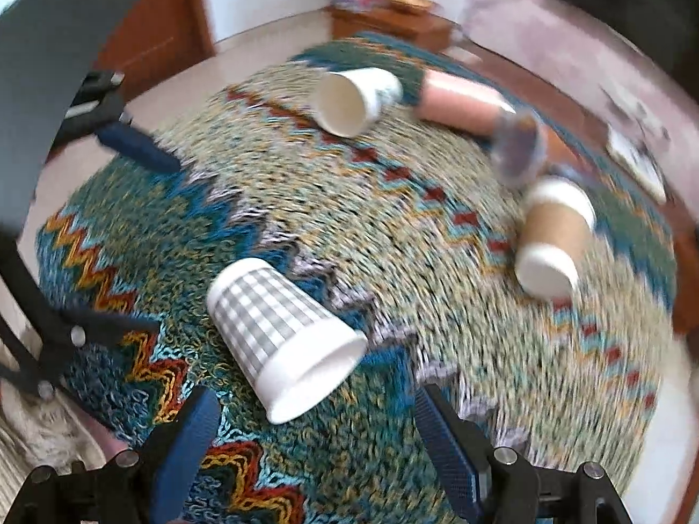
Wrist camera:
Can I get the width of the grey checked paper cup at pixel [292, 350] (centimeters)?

5.7 cm, roughly.

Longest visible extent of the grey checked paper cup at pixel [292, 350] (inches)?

That's around 4.0 in.

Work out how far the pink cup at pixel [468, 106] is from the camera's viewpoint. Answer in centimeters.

That's 29.2 cm.

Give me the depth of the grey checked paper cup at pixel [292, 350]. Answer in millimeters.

It's 161 mm away.

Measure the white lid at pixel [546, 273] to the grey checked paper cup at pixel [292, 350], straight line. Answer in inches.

My estimate is 7.9 in.

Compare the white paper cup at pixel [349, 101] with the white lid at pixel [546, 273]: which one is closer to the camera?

the white lid

